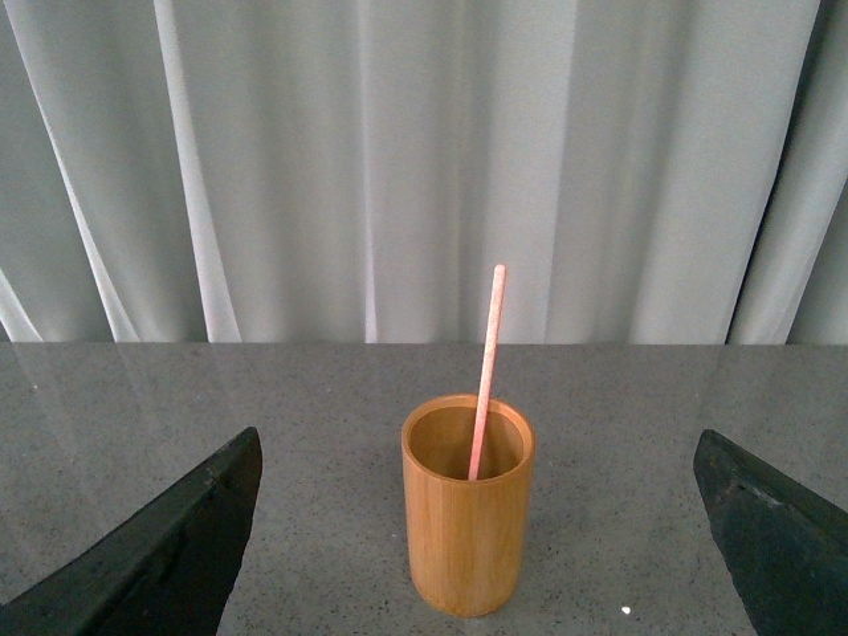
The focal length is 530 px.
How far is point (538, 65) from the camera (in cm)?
49.9
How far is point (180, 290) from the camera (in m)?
0.663
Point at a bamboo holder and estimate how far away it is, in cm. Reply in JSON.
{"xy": [467, 531], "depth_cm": 31.4}
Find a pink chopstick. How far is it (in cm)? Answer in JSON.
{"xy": [489, 359], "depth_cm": 35.0}
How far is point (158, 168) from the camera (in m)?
0.591
